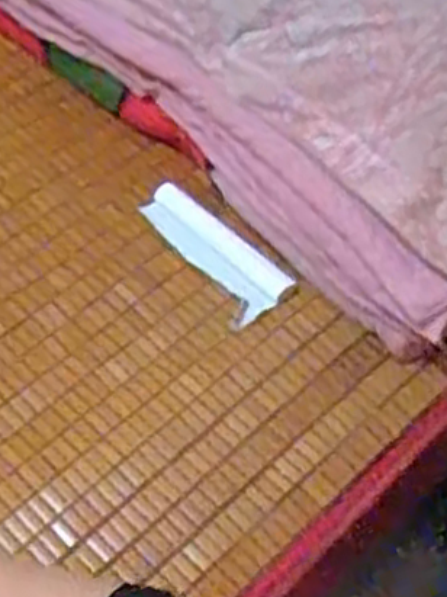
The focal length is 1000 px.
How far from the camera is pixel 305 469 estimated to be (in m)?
0.975

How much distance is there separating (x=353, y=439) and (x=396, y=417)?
0.053 metres

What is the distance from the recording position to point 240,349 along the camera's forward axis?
1061 mm

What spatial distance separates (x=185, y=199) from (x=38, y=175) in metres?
0.180

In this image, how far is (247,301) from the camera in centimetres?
108.1

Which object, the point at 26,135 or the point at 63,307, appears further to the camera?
the point at 26,135

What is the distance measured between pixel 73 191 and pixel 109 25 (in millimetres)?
216

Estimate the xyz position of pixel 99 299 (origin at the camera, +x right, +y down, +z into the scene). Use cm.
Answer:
(-13.5, 0.2, 109.3)

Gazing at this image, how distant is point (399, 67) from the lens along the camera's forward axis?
1039 mm

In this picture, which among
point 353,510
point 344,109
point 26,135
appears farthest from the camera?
point 26,135

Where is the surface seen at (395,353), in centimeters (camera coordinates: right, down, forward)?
(18.2, 5.9, 104.8)

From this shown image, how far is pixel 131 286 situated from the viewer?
110.5 centimetres

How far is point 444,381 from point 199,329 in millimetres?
266

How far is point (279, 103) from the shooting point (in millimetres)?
1103

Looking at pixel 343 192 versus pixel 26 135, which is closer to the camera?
pixel 343 192

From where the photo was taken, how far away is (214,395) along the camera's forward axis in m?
1.026

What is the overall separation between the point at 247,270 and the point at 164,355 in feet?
0.450

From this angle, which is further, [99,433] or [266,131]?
[266,131]

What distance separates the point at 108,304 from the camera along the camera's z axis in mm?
1089

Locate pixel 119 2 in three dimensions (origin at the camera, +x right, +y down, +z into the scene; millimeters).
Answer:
(-125, -356, 1232)

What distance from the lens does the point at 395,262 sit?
41.08 inches

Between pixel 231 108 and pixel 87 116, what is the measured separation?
0.198m

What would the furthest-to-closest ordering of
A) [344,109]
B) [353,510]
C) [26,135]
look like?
[26,135] > [344,109] > [353,510]
